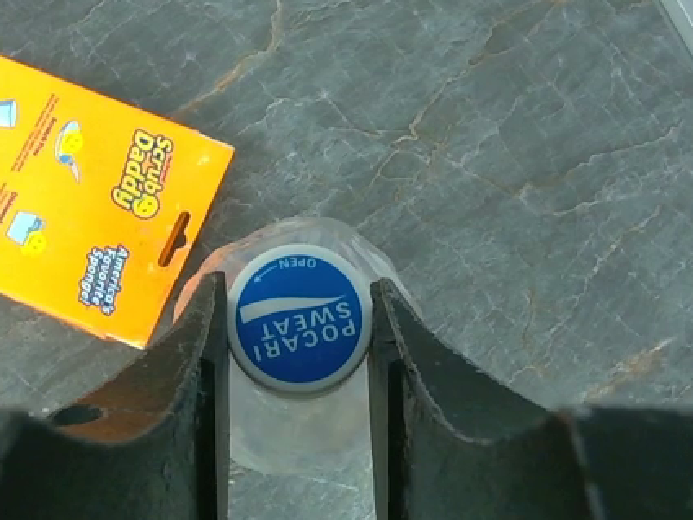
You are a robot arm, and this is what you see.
Q1. Which is nearer to the camera, would you say: the orange sponge box at x=38, y=191 or the spot at pixel x=527, y=202?
A1. The orange sponge box at x=38, y=191.

Q2. dist the orange sponge box at x=38, y=191 to the spot at pixel x=5, y=289? Say it as you would aloud.
A2. Five centimetres.

Q3. The spot at pixel x=123, y=287 is how far from the camera? Say it as you would aloud.
A3. Twenty-eight centimetres.

Q4. From where this photo was taken, how far away is the spot at pixel x=356, y=92? Say it as you would aloud.
A4. Thirty-five centimetres.

